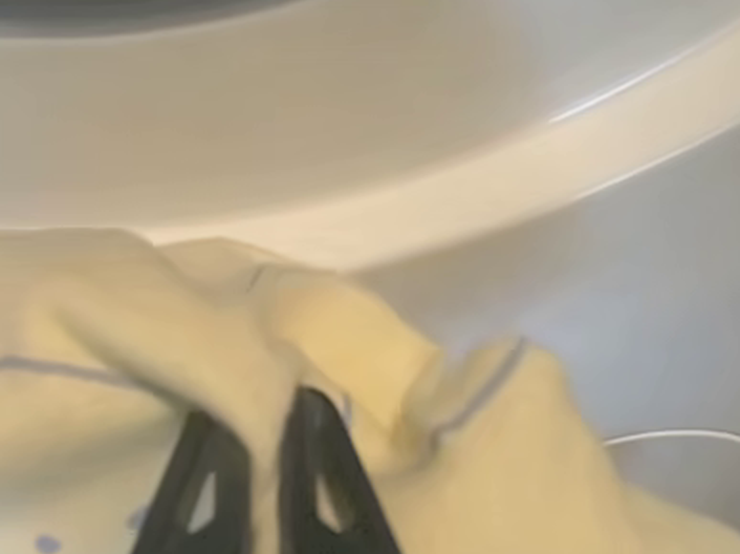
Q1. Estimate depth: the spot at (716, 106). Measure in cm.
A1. 22.7 cm.

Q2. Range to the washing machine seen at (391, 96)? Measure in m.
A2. 0.230 m.

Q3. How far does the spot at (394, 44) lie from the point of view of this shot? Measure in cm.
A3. 21.9 cm.

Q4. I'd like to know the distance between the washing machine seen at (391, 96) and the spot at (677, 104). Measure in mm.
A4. 68 mm.

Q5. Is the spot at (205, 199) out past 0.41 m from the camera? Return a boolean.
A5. False

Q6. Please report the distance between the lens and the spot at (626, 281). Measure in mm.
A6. 271 mm.

